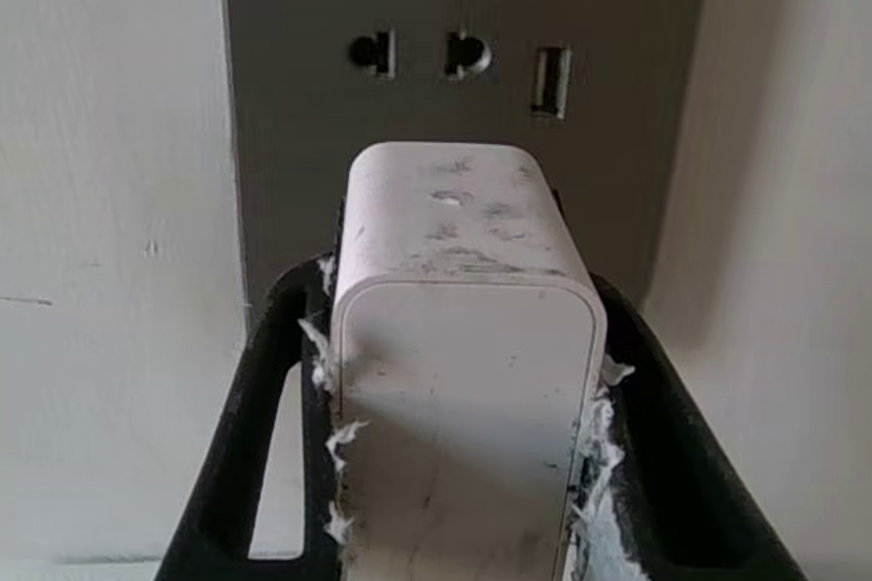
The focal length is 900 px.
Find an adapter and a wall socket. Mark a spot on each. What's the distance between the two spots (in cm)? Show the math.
Adapter: pixel (465, 401), depth ≈ 9.9 cm
Wall socket: pixel (465, 96), depth ≈ 16.9 cm
Offset across the image ≈ 5.2 cm
Depth offset = 16.9 - 9.9 = 7.0 cm
Distance = √(offset across the image² + depth offset²) = √(5.2² + 7.0²) = 8.7 cm
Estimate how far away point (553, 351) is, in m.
0.10
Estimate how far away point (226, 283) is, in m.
0.20
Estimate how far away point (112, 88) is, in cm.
17.5
